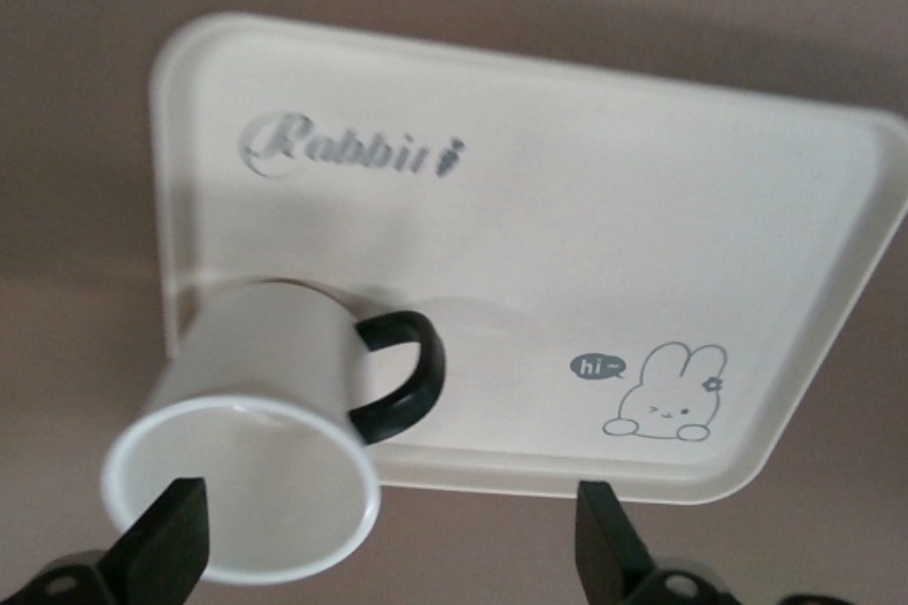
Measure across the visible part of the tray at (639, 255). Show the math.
Actual size ≈ 31.4 cm
Edges: (160, 224), (839, 328)
Size in pixels = √((839 - 160)² + (328 - 224)²) = 687 px
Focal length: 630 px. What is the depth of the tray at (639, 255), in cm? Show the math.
Depth = focal length × actual size / size in pixels = 630 × 31.4 / 687 = 28.8 cm
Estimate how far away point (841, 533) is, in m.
0.381
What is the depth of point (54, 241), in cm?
26.6
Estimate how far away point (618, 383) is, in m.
0.313
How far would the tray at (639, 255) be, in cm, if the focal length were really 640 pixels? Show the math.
Depth = focal length × actual size / size in pixels = 640 × 31.4 / 687 = 29.3 cm
